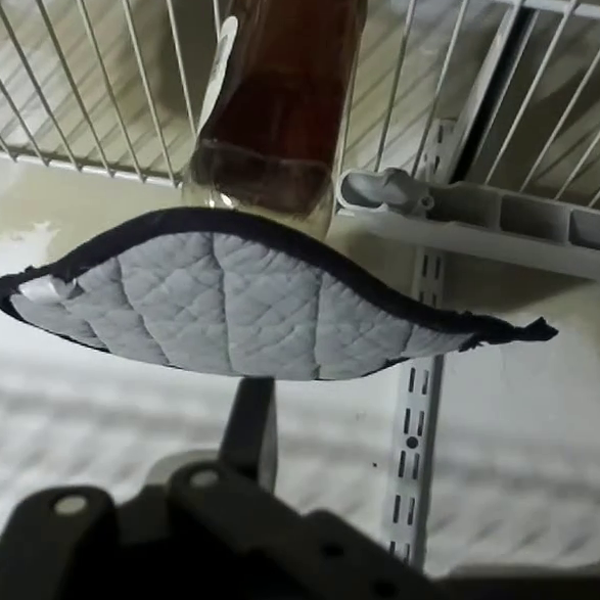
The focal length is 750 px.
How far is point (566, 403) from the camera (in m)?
0.580
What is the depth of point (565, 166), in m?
0.493
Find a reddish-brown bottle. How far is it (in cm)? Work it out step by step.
Location: (293, 59)
Endpoints: (215, 64), (347, 94)
Span in the image = √((347 - 215)² + (94 - 64)²) = 135 px
True span ≈ 6.3 cm
Depth = focal length × true span / span in the image = 750 × 6.3 / 135 = 35.0 cm
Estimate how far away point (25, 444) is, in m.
0.544
